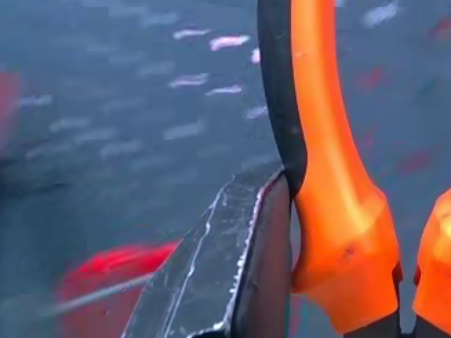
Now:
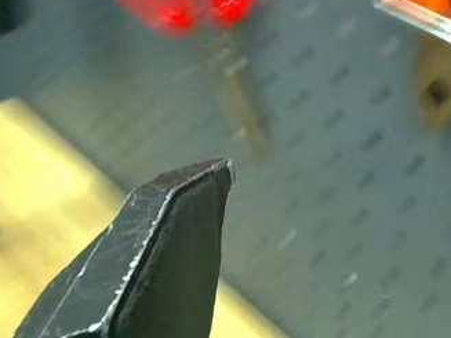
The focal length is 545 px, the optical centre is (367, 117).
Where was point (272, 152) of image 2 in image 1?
out of view
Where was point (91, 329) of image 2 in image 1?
on the gripper
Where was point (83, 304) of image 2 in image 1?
on the gripper
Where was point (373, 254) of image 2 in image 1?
out of view
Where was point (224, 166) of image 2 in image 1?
on the gripper
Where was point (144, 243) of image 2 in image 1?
on the gripper
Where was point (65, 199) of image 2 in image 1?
out of view
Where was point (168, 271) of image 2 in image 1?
on the gripper
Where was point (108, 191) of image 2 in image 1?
out of view
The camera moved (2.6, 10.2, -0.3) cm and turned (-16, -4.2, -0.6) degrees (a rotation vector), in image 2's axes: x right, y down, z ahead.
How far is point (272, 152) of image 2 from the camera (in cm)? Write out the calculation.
In image 1: out of view, so can't triangulate
Depth by eye ≈ 31.8 cm
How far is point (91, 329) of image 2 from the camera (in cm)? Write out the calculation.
In image 1: it moves with the camera, so can't triangulate
Depth by eye ≈ 5.8 cm
